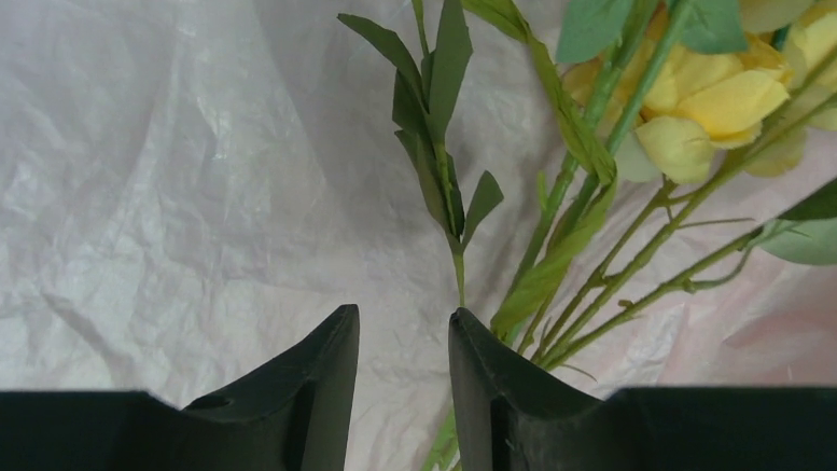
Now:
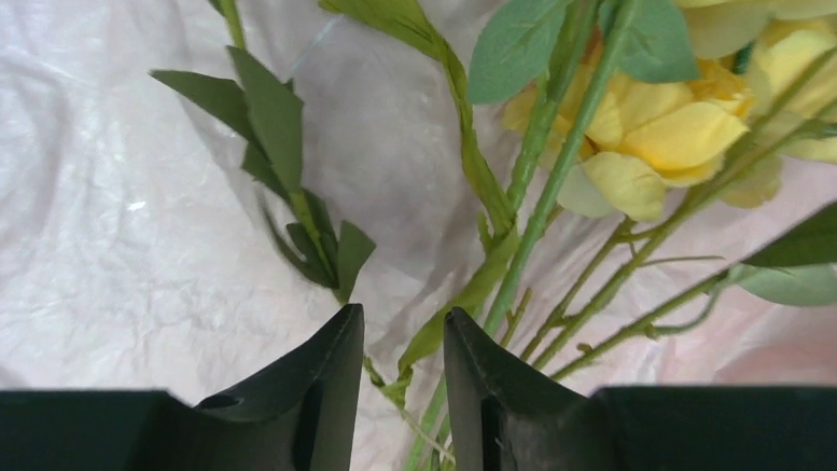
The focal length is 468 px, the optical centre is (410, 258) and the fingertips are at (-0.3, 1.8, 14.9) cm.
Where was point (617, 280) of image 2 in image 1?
[658, 240]
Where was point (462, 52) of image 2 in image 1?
[534, 23]
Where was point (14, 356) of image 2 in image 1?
[89, 303]
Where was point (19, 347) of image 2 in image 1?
[94, 294]
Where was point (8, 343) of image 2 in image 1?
[84, 289]
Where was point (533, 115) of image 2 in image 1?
[597, 82]
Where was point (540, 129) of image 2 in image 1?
[602, 95]
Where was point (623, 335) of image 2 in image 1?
[662, 291]
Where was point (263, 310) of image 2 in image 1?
[324, 269]
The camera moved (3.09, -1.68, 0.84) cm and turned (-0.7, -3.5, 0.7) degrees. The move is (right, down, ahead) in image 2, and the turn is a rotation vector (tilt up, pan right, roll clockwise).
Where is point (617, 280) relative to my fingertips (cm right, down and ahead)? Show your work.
Match in image 1: (658, 240)
Lens distortion: small
Corrected for the turn = (658, 240) rotated by (0.7, 3.5, -0.7) degrees = (696, 230)
Shift in x = 696 - 617 = 79 px
Pixels from centre = 696 - 410 = 286 px
Depth = (focal length × move right - pixels from centre × move ahead) / shift = (468 × 3.09 - 286 × 0.84) / 79 = (1446.12 - 240.24) / 79 = 1205.88 / 79 = 15.3 cm
Right of the camera = (x - centre x) × depth / focal length = (617 - 410) × 15.3 / 468 = 6.8 cm
Down from the camera = (y - centre y) × depth / focal length = (280 - 258) × 15.3 / 468 = 0.7 cm
From the fingertips = (right, down, depth) - fingertips = (6.8, 0.7, 15.3) - (-0.3, 1.8, 14.9) = (7.1, -1.1, 0.4) cm
If I closed now, would that point be between the fingertips? no
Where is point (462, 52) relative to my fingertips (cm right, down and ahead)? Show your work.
Match in image 1: (534, 23)
Lens distortion: small
Corrected for the turn = (534, 23) rotated by (0.7, 3.5, -0.7) degrees = (563, 10)
Shift in x = 563 - 462 = 101 px
Pixels from centre = 563 - 410 = 153 px
Depth = (focal length × move right - pixels from centre × move ahead) / shift = (468 × 3.09 - 153 × 0.84) / 101 = (1446.12 - 128.52) / 101 = 1317.6 / 101 = 13.0 cm
Right of the camera = (x - centre x) × depth / focal length = (462 - 410) × 13.0 / 468 = 1.4 cm
Down from the camera = (y - centre y) × depth / focal length = (52 - 258) × 13.0 / 468 = -5.7 cm
From the fingertips = (right, down, depth) - fingertips = (1.4, -5.7, 13.0) - (-0.3, 1.8, 14.9) = (1.7, -7.5, -1.9) cm
If I closed now, would that point be between the fingertips? no
